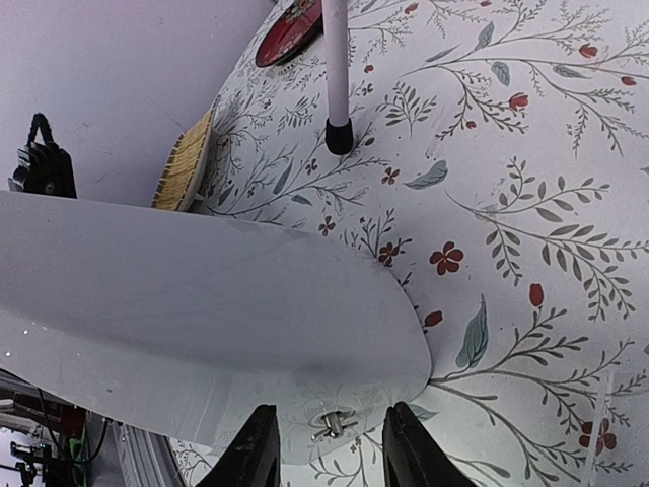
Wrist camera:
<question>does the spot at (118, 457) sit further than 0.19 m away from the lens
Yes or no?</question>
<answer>Yes</answer>
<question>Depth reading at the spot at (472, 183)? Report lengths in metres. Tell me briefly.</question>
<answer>Close to 0.162 m.</answer>
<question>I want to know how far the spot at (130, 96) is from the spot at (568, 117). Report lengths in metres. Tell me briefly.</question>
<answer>Straight line: 0.678 m.</answer>
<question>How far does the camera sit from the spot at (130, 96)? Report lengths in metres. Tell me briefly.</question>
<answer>Approximately 0.547 m.</answer>
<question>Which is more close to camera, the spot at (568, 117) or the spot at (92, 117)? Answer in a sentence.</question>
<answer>Pretty sure it's the spot at (568, 117).</answer>
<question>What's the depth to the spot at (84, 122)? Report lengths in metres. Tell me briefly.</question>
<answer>0.511 m, roughly.</answer>
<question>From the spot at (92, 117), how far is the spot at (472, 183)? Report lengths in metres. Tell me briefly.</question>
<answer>Around 0.655 m, point to point.</answer>
